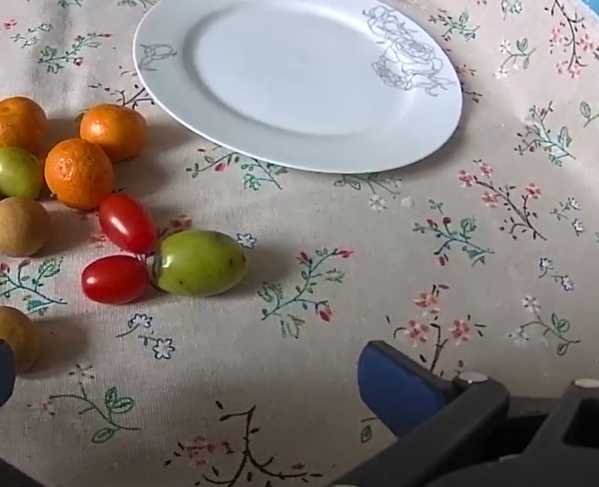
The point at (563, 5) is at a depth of 29.5 centimeters.
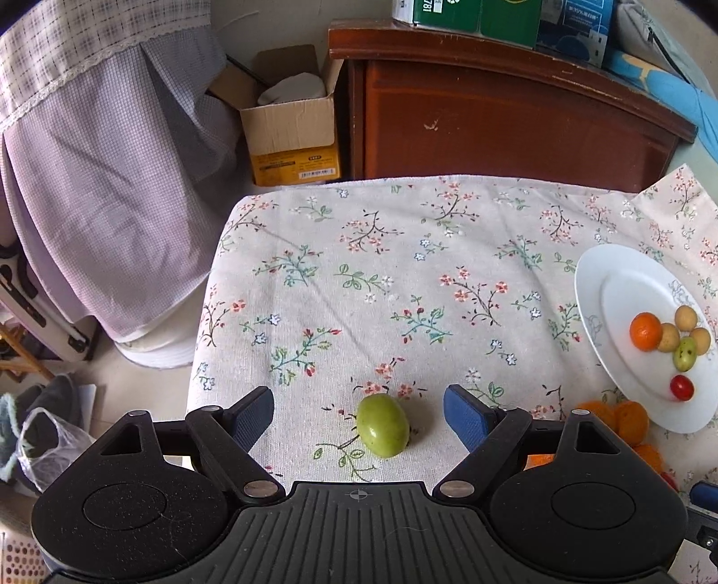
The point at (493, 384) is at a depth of 20.5 centimeters.
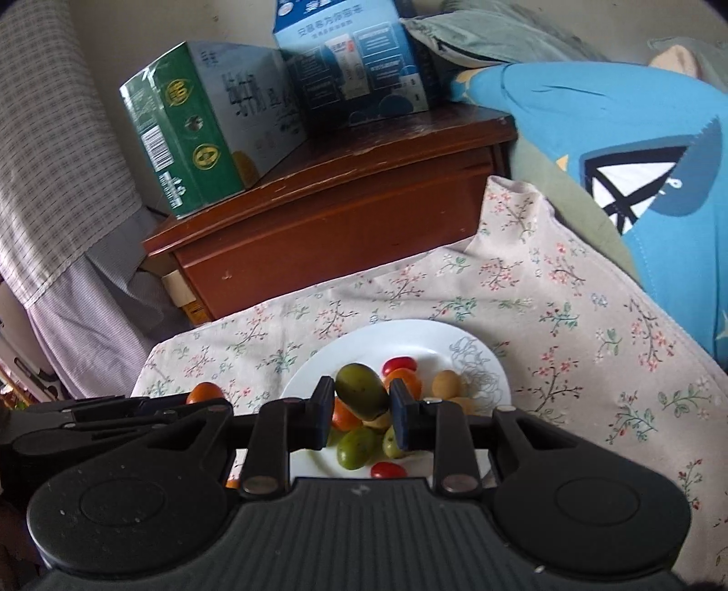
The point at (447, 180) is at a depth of 36.9 centimeters.
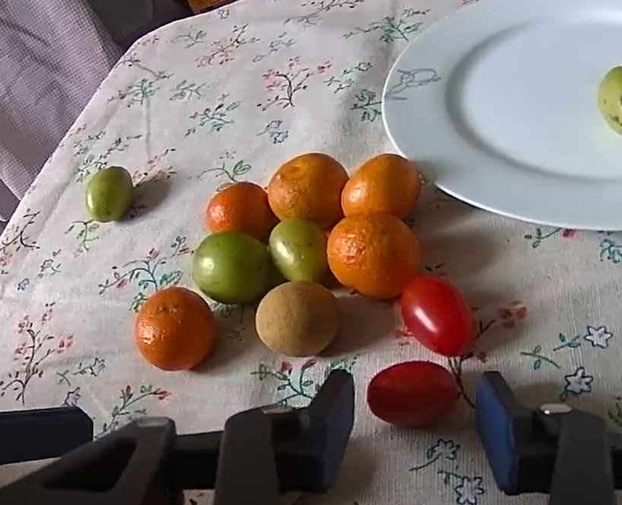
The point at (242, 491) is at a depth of 7.2 centimeters.
